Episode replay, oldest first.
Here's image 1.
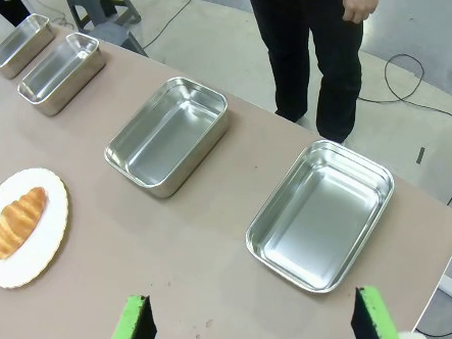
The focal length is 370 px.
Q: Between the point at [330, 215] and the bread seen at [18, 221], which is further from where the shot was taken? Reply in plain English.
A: Measured from the camera, the farther of the bread seen at [18, 221] and the point at [330, 215] is the bread seen at [18, 221].
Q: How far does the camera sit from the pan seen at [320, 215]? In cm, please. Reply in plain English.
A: The pan seen at [320, 215] has a depth from the camera of 47.5 centimetres.
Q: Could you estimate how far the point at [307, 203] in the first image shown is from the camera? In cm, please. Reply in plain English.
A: The point at [307, 203] in the first image shown lies at roughly 48.5 centimetres from the camera.
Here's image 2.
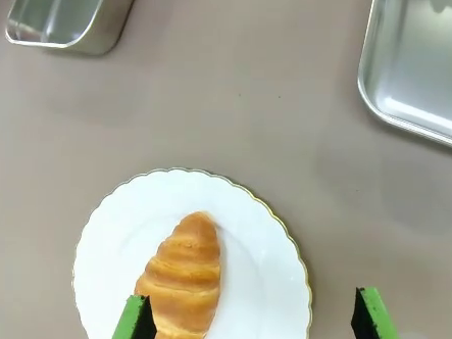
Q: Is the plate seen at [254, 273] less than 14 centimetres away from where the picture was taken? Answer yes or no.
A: No.
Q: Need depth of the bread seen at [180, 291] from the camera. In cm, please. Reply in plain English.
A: The distance between the lens and the bread seen at [180, 291] is 26.8 centimetres.
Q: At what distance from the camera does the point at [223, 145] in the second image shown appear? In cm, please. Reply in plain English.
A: Measured from the camera, the point at [223, 145] in the second image shown is 29.7 centimetres away.
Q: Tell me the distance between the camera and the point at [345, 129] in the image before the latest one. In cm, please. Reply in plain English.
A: The distance from the camera to the point at [345, 129] in the image before the latest one is 139.0 centimetres.
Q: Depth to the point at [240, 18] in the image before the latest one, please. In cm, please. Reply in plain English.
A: From the lens, the point at [240, 18] in the image before the latest one is about 204.8 centimetres away.
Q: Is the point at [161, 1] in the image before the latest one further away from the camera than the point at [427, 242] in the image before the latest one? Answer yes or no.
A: Yes.
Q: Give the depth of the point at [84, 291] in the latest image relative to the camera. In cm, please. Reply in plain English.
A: The point at [84, 291] in the latest image lies at roughly 32.0 centimetres from the camera.
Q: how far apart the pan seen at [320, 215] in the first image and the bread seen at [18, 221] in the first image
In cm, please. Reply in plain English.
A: The distance of the pan seen at [320, 215] in the first image from the bread seen at [18, 221] in the first image is about 47.9 centimetres.
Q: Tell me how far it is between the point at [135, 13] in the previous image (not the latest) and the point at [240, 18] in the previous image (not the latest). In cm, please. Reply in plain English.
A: As the crow flies, the point at [135, 13] in the previous image (not the latest) to the point at [240, 18] in the previous image (not the latest) is 70.8 centimetres.
